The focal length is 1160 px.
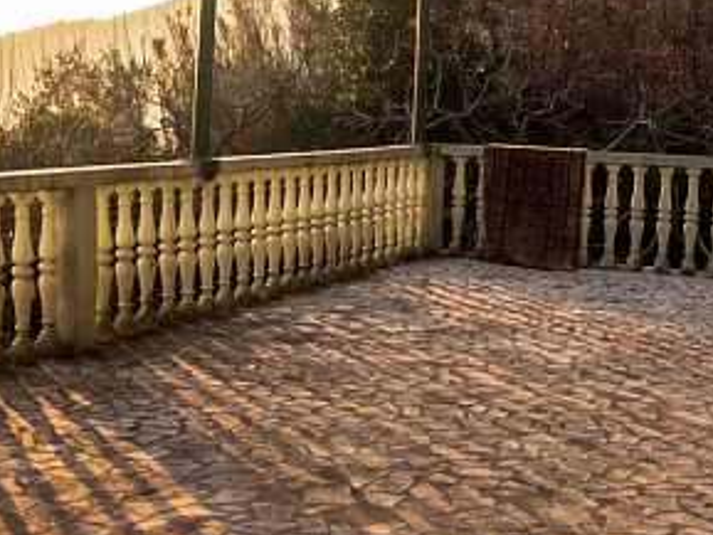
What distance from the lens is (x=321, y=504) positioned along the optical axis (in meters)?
3.93

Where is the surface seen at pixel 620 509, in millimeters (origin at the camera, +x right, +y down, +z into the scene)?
(906, 828, 3936)

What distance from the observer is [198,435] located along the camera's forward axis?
4.71 m

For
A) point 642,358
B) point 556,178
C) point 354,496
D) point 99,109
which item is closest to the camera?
point 354,496

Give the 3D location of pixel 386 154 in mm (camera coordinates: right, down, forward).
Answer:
(243, -915, 9339)

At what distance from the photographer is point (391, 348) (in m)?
6.37

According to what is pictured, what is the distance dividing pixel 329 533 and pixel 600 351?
10.3 ft

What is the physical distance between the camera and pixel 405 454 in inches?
177

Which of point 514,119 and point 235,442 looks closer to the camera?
point 235,442

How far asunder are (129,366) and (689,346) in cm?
315

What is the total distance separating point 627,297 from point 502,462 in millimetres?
4079

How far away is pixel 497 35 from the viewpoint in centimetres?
1276

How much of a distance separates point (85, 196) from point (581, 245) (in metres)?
4.71

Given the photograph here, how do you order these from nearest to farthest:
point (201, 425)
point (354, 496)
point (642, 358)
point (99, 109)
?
point (354, 496), point (201, 425), point (642, 358), point (99, 109)

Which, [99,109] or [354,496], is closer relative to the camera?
[354,496]

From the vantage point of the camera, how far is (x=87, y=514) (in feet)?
12.4

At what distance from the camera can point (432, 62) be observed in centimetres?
1264

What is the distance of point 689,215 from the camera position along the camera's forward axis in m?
9.21

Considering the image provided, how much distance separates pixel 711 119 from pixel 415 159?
13.5 ft

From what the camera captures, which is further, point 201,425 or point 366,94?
point 366,94

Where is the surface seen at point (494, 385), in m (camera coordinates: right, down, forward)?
(0.67, 0.57, 5.60)

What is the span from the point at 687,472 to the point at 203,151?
3.88 metres

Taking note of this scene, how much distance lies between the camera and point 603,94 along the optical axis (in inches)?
493
